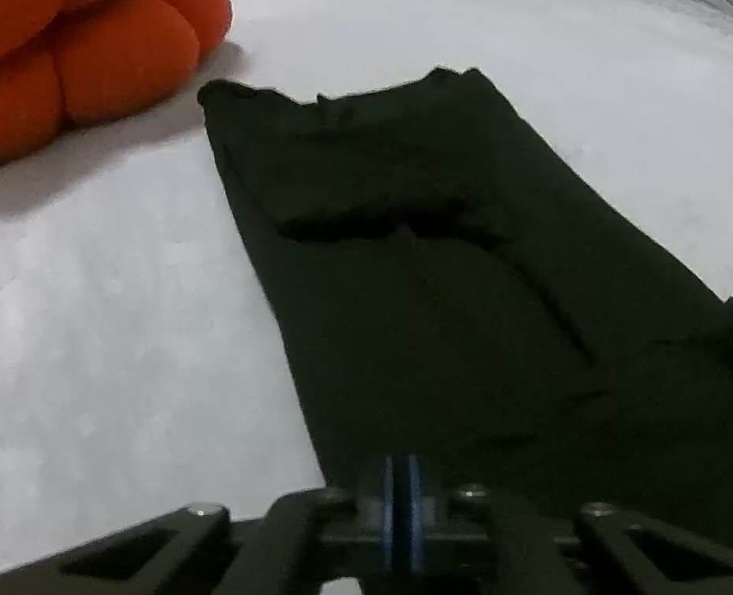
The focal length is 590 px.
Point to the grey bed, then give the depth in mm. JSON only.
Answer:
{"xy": [12, 339], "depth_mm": 236}

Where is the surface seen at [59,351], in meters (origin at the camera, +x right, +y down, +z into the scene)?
(-0.135, 0.022, 0.230)

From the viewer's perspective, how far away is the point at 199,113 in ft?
1.380

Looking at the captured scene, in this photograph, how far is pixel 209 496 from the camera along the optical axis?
0.179 meters

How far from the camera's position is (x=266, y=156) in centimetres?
32.9

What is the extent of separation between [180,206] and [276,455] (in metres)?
0.179

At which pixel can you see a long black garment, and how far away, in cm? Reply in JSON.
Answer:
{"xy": [443, 284], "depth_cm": 25.0}

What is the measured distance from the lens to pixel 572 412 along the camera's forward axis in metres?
0.196

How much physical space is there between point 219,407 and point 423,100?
0.887 feet

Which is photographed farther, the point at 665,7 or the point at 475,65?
the point at 665,7

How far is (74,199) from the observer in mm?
330

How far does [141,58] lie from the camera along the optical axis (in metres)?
0.404

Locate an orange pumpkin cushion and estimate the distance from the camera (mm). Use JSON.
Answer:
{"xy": [5, 3], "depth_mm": 280}

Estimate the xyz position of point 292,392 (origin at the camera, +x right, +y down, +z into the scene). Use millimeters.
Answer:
(-28, 35, 213)

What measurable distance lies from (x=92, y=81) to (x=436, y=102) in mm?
257

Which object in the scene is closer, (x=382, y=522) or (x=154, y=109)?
(x=382, y=522)

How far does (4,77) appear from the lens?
0.343 metres

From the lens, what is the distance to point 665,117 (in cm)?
42.2

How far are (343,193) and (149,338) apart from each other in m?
0.121

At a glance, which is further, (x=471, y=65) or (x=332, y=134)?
(x=471, y=65)
